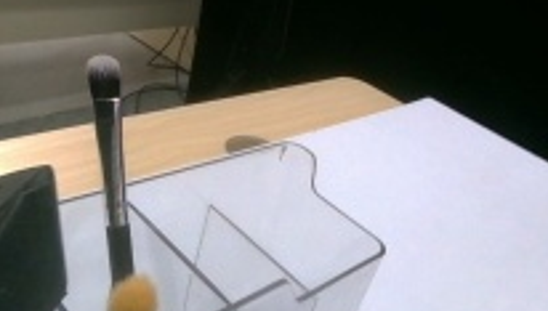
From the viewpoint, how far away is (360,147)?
49.3 cm

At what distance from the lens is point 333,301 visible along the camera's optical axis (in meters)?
0.21

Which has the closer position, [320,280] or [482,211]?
[320,280]

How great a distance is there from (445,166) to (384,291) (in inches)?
7.79

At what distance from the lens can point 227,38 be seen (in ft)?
4.88

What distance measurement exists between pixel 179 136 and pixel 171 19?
148.4 centimetres

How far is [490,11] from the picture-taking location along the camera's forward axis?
1.14 meters

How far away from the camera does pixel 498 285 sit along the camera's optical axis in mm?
372

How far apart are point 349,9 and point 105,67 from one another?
4.212ft

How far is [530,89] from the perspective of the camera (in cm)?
111.8

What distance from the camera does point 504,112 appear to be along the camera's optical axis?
3.830 ft

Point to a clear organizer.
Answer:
(230, 301)

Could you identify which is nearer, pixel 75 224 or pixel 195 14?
pixel 75 224

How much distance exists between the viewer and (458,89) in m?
1.23

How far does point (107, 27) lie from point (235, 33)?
44.8 centimetres

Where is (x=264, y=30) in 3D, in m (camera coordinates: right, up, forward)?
(-0.026, 0.332, 1.531)

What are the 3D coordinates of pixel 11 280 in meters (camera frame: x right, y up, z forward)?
(-0.034, -0.016, 0.073)

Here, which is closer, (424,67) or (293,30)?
(424,67)
